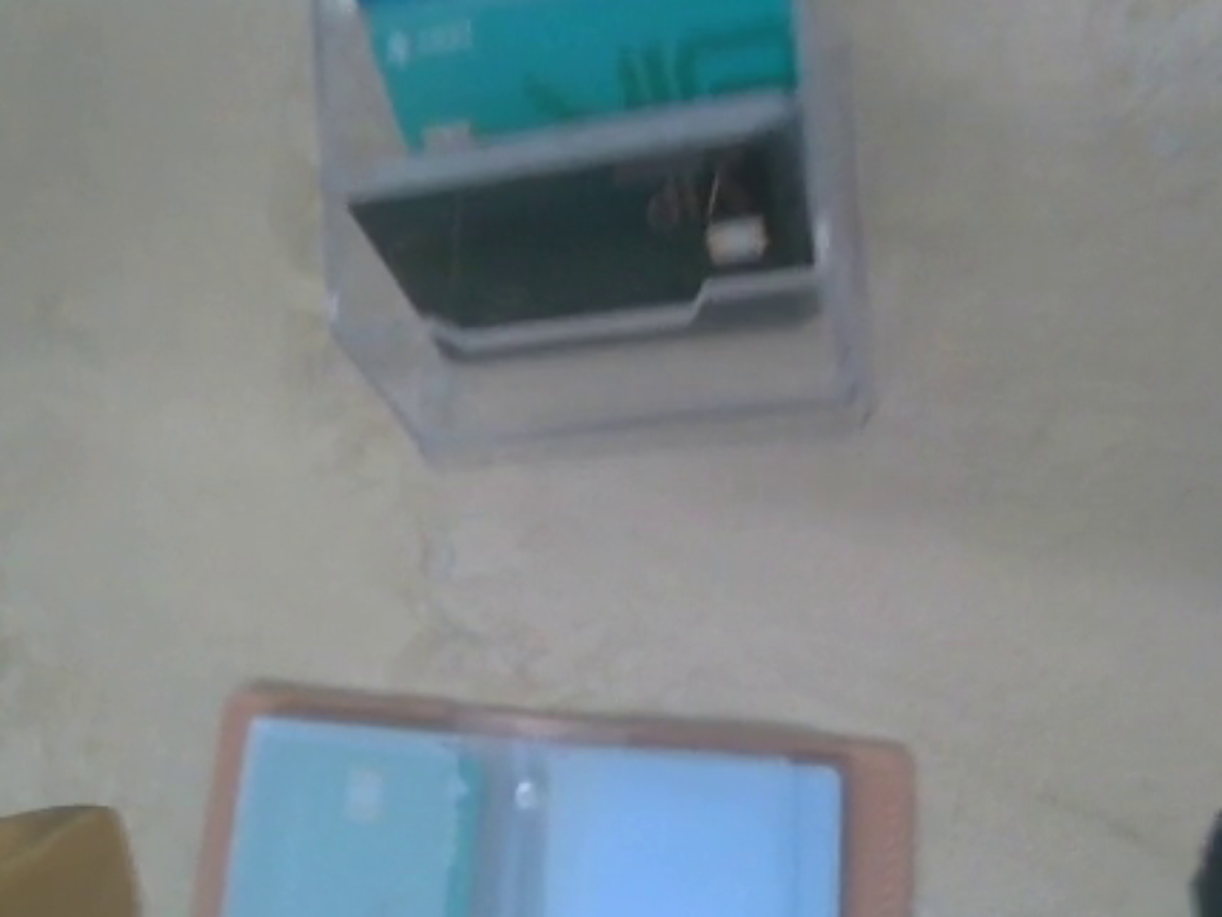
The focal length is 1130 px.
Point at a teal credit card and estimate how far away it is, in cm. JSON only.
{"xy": [682, 21], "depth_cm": 21.6}
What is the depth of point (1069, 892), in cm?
21.4
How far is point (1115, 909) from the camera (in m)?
0.211
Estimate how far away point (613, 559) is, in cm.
25.3
